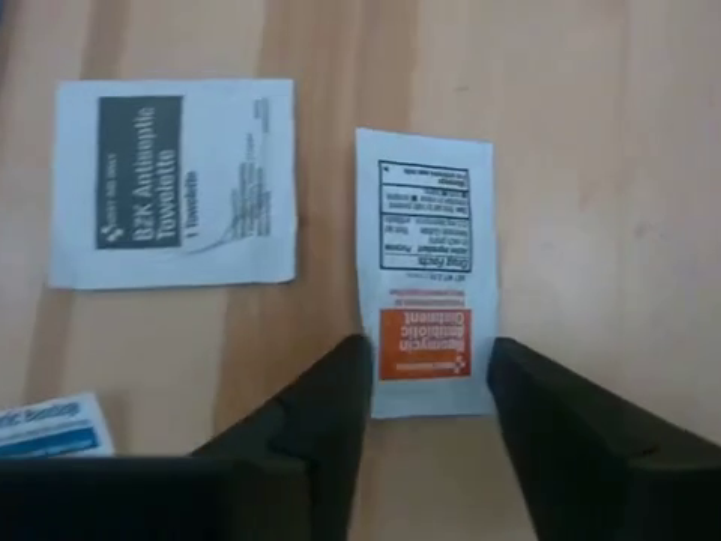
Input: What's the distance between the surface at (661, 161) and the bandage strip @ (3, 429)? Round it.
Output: A straight line from the surface at (661, 161) to the bandage strip @ (3, 429) would be 11 cm long.
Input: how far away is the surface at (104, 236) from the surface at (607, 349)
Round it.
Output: The Euclidean distance from the surface at (607, 349) to the surface at (104, 236) measures 8 cm.
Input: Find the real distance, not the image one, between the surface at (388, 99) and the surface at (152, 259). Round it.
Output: The direct distance between the surface at (388, 99) and the surface at (152, 259) works out to 5 cm.
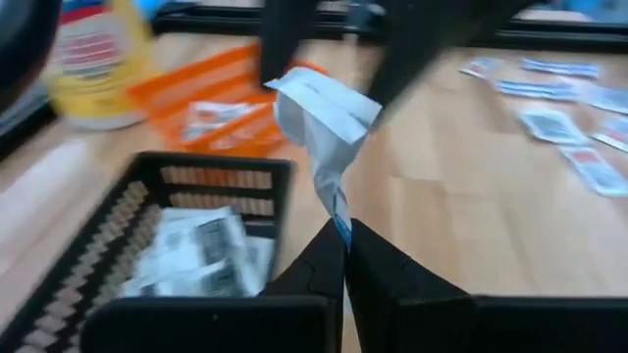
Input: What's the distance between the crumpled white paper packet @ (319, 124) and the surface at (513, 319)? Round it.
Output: A straight line from the crumpled white paper packet @ (319, 124) to the surface at (513, 319) would be 6 cm long.
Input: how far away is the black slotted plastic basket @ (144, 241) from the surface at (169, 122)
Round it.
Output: The Euclidean distance from the surface at (169, 122) to the black slotted plastic basket @ (144, 241) measures 14 cm.
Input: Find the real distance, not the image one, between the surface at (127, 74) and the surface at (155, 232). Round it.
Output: The direct distance between the surface at (127, 74) and the surface at (155, 232) works out to 18 cm.
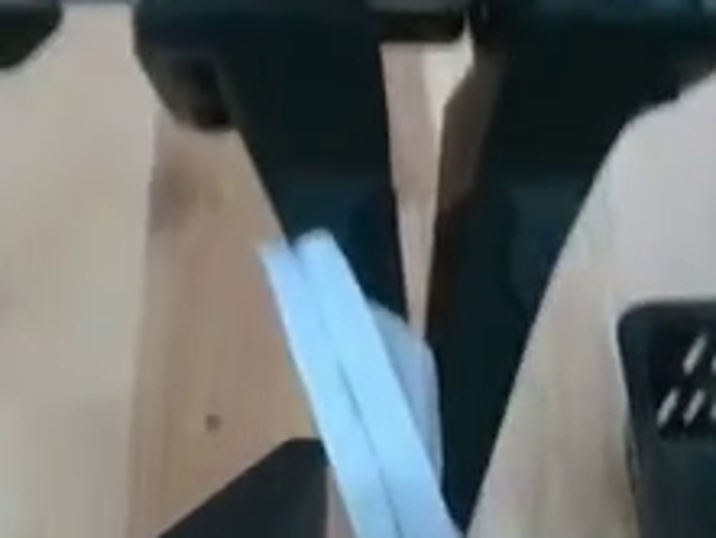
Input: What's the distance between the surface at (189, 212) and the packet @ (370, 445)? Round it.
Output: A straight line from the surface at (189, 212) to the packet @ (370, 445) would be 17 cm long.
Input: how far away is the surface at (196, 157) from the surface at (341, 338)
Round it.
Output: The Euclidean distance from the surface at (341, 338) to the surface at (196, 157) measures 18 cm.
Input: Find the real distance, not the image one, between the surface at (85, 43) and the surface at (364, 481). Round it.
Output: The direct distance between the surface at (85, 43) and the surface at (364, 481) works out to 22 cm.
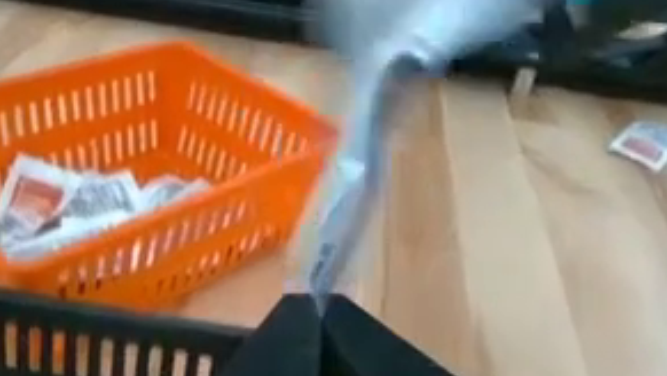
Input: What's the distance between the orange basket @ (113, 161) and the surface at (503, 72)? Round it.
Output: A straight line from the orange basket @ (113, 161) to the surface at (503, 72) would be 29 cm long.
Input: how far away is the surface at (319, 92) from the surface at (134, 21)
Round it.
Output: The Euclidean distance from the surface at (134, 21) to the surface at (319, 92) measures 16 cm.
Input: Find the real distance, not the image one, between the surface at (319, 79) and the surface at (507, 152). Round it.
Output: The direct distance between the surface at (319, 79) and the surface at (507, 152) works out to 13 cm.
